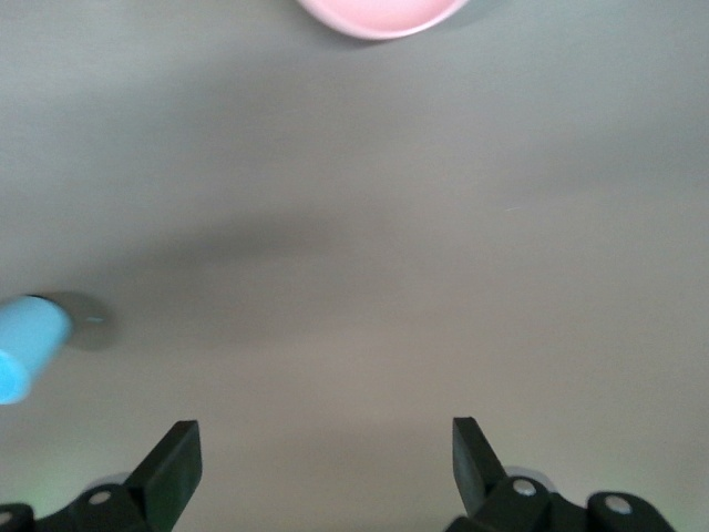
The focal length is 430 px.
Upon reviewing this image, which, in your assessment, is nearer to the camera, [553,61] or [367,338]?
[553,61]

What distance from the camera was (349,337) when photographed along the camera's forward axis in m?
0.440

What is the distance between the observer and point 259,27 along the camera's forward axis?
0.305m

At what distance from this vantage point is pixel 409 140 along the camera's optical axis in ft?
1.121

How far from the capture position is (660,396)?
0.471m

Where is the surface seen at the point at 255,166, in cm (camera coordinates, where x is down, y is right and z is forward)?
(-8.4, -8.5, 35.6)

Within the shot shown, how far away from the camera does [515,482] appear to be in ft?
0.347

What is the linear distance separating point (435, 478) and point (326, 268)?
1.095 feet

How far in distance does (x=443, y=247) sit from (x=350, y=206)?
0.092 metres

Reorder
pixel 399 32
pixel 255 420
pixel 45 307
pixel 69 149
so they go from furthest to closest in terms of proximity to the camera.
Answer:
1. pixel 255 420
2. pixel 45 307
3. pixel 69 149
4. pixel 399 32

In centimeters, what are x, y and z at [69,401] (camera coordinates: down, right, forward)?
(15.5, -33.4, 49.2)

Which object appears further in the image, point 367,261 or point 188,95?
point 367,261

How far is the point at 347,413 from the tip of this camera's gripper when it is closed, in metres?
0.345

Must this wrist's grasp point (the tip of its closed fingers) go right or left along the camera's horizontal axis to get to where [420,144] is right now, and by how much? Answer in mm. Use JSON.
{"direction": "right", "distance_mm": 62}

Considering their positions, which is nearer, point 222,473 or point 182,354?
point 182,354

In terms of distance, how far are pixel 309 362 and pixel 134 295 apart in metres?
0.188

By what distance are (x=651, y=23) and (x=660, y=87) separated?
1.80 inches

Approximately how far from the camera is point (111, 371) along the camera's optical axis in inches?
18.47

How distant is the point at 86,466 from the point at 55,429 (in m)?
0.071

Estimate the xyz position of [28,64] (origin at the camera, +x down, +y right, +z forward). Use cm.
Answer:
(-15.3, -24.9, 32.2)

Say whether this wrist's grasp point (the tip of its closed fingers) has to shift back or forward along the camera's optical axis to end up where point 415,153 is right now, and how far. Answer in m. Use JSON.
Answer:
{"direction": "forward", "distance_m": 0.183}

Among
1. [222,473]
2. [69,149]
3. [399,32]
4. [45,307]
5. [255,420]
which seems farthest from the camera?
[222,473]

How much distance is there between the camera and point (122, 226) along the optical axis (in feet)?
1.262

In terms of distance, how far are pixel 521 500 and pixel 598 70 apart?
32.5 cm

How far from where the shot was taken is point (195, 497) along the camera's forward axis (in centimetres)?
57.6

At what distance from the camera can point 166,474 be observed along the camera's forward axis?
0.122m

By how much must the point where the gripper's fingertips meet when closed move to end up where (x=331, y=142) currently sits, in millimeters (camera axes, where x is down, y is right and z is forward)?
(-160, -10, 181)
